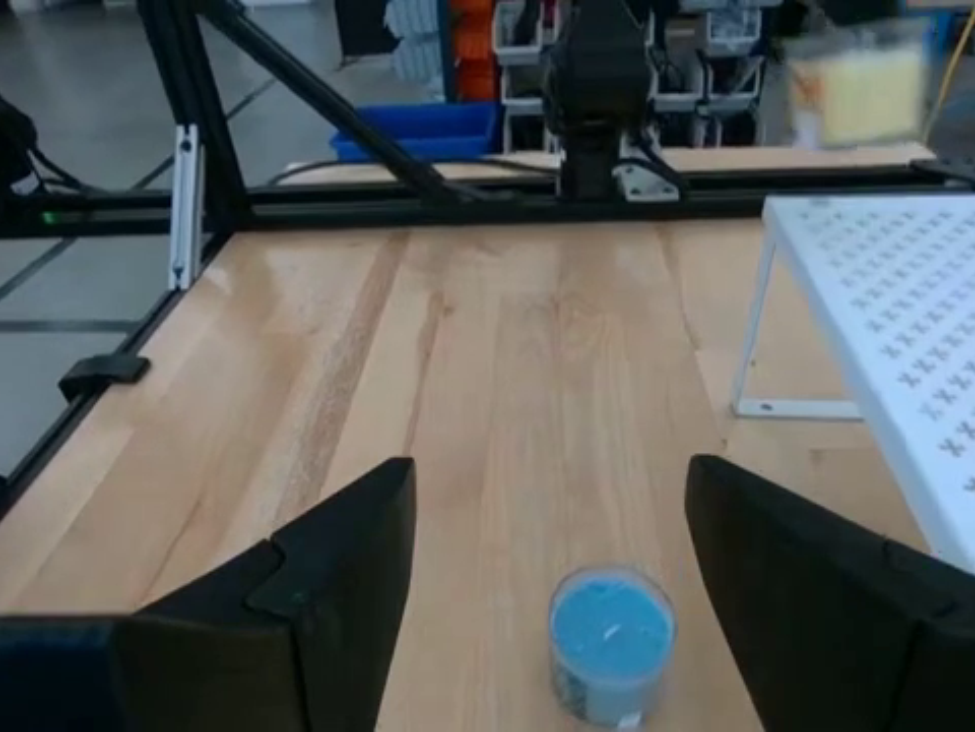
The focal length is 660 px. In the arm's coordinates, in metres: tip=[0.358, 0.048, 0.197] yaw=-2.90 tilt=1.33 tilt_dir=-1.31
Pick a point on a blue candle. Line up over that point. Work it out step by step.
Blue candle: at (612, 613)
Going straight down, the gripper lands: below the picture
Offset right in the picture ≈ 0.027 m
Offset up in the picture ≈ 0.087 m
Picture right, in the arm's axes = (cos(yaw), sin(yaw)) = (cos(-2.90), sin(-2.90)) = (-0.971, -0.239)
Picture up, in the arm's axes = (-sin(yaw), cos(yaw)) = (0.239, -0.971)
Move = offset right × picture right + offset up × picture up = 0.027 × (-0.971, -0.239) + 0.087 × (0.239, -0.971) = (-0.005, -0.091) m
Target = tip + move = (0.358, 0.048) + (-0.005, -0.091) = (0.353, -0.043) m
Length of the move = √((-0.005)² + (-0.091)²) = 0.091 m
Lined up before moving (within 0.02 m)? 0.091 ≥ 0.02, so no
